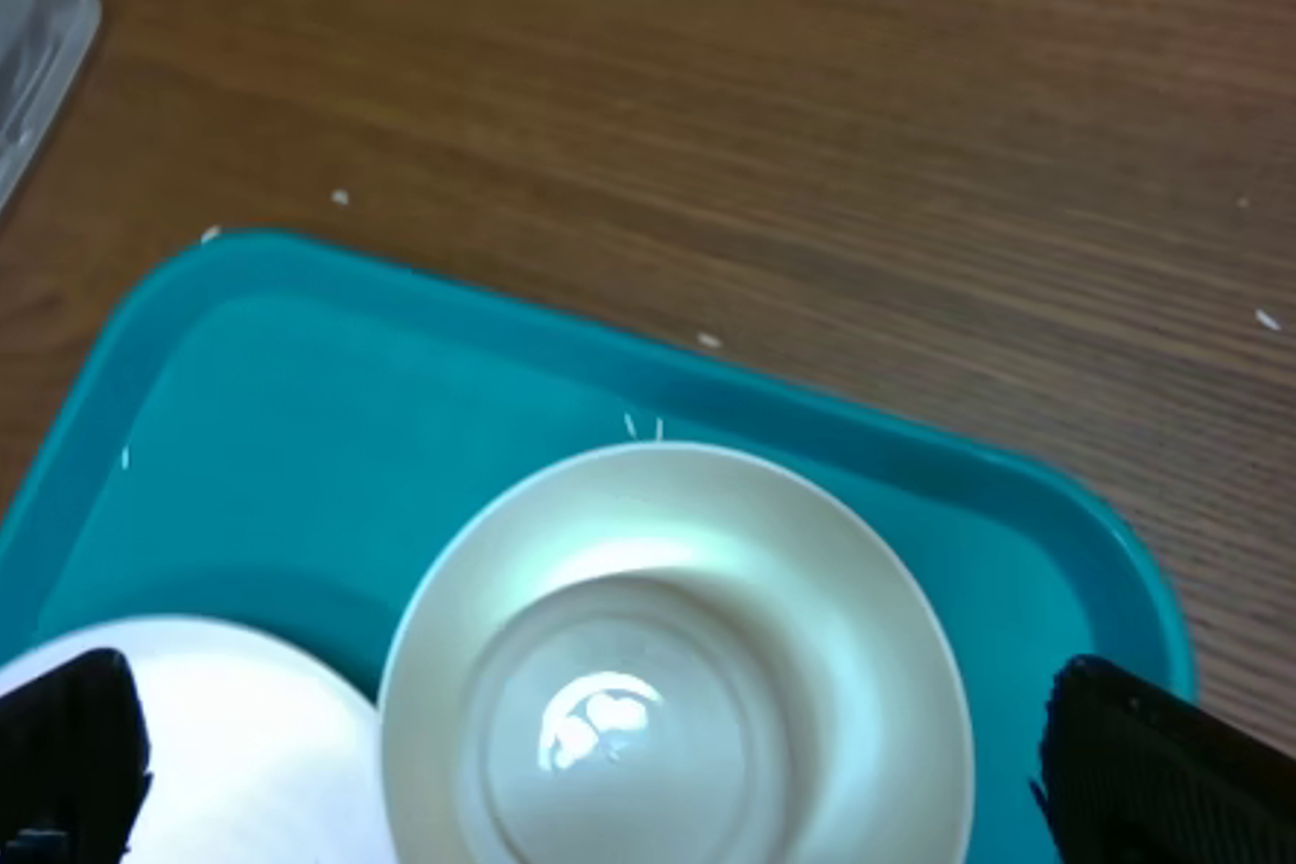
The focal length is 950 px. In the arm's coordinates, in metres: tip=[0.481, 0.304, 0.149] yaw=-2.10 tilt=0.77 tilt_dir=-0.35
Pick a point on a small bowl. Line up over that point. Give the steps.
Small bowl: at (672, 696)
Where the gripper would land: (655, 698)
Gap right in the picture ≈ 0.002 m
Gap up in the picture ≈ 0.000 m
Picture right, in the arm's axes = (cos(yaw), sin(yaw)) = (cos(-2.10), sin(-2.10)) = (-0.505, -0.863)
Picture up, in the arm's axes = (-sin(yaw), cos(yaw)) = (0.863, -0.505)
Move = gap right × picture right + gap up × picture up = 0.002 × (-0.505, -0.863) + 0.000 × (0.863, -0.505) = (-0.001, -0.002) m
Target = tip + move = (0.481, 0.304) + (-0.001, -0.002) = (0.480, 0.302) m
Distance to move = √((-0.001)² + (-0.002)²) = 0.002 m
Lined up before the move (within 0.02 m)? 0.002 < 0.02, so yes
